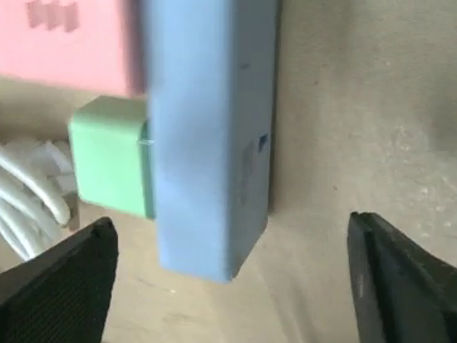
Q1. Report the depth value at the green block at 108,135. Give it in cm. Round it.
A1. 19 centimetres

